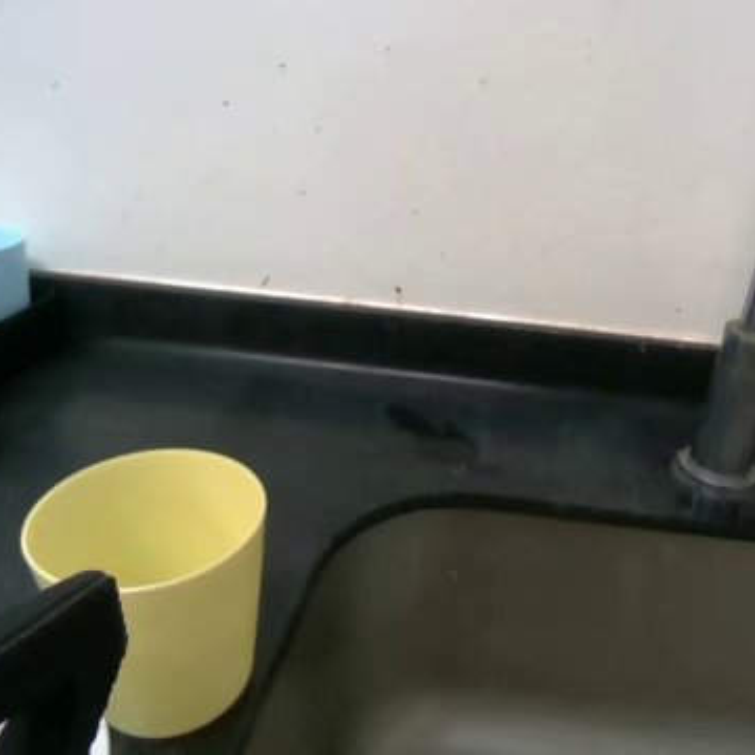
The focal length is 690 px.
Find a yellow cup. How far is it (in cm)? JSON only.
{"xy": [152, 516], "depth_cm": 26.3}
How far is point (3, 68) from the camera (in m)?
0.469
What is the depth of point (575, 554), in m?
0.401
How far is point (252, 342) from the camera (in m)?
0.516
